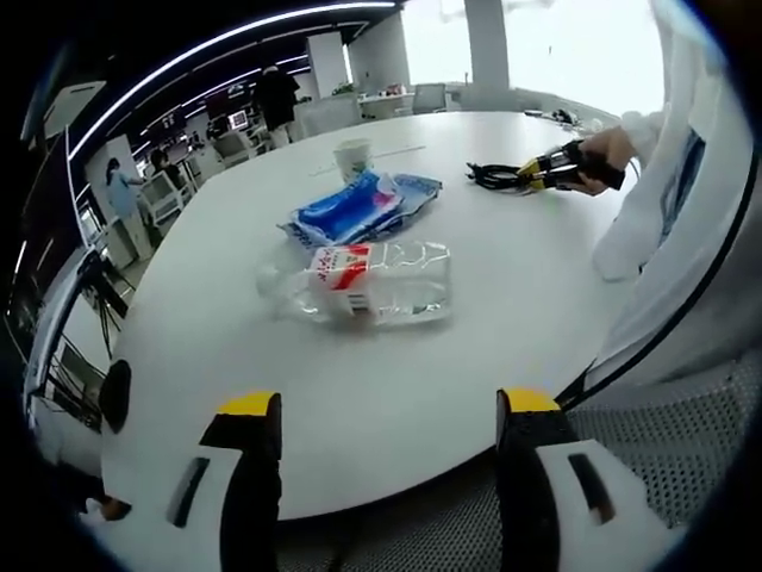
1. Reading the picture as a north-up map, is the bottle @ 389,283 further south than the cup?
yes
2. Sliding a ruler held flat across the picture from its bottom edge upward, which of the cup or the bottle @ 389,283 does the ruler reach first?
the bottle
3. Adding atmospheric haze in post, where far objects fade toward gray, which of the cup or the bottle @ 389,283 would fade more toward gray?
the cup
